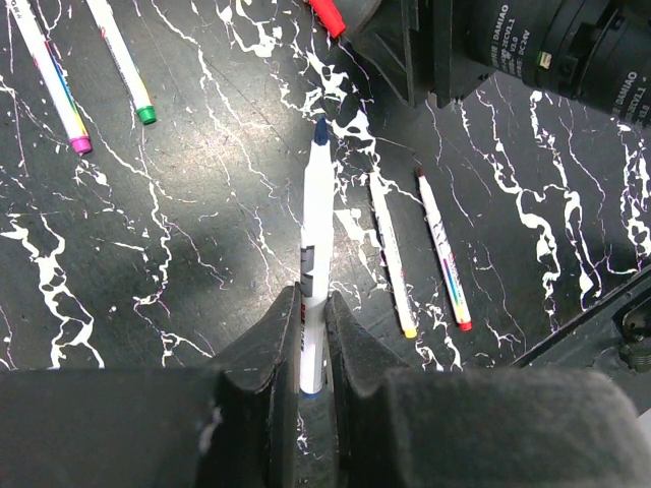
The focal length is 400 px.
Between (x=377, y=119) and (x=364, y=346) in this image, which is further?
(x=377, y=119)

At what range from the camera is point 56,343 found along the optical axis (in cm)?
24.4

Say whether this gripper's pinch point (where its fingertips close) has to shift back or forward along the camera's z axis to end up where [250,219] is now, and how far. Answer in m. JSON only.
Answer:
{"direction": "forward", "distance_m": 0.121}

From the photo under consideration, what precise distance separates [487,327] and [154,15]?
0.334 m

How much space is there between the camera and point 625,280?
374 mm

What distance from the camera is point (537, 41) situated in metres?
0.160

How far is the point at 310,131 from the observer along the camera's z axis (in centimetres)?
27.6

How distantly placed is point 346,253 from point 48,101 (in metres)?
0.209

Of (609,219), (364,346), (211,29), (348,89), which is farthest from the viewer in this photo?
(609,219)

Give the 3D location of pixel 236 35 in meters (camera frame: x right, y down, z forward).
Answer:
(-0.053, -0.137, 0.256)

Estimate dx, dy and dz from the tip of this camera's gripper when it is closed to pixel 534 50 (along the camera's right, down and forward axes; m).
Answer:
(0.091, -0.100, 0.014)

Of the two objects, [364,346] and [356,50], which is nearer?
[364,346]

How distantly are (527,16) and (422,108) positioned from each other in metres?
0.139

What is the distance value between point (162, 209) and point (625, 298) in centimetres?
41.7

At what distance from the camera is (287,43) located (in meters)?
0.266

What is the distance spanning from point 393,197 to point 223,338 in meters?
0.158

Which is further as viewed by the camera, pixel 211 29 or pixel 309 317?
pixel 211 29

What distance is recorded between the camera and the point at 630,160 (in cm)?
36.0

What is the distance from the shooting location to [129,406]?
32 mm

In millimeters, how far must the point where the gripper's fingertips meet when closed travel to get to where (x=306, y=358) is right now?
25

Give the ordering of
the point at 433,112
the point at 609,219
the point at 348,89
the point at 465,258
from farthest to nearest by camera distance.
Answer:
the point at 609,219
the point at 465,258
the point at 433,112
the point at 348,89

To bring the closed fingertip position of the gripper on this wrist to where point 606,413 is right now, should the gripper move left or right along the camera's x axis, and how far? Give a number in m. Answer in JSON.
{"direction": "right", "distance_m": 0.025}

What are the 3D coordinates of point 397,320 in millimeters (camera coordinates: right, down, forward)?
(61, 57, 309)

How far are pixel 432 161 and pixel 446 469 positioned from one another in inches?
11.70

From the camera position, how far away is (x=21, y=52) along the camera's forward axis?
0.225 m

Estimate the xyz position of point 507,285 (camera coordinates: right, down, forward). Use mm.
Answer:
(159, 33, 336)

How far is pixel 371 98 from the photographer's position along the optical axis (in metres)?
0.286
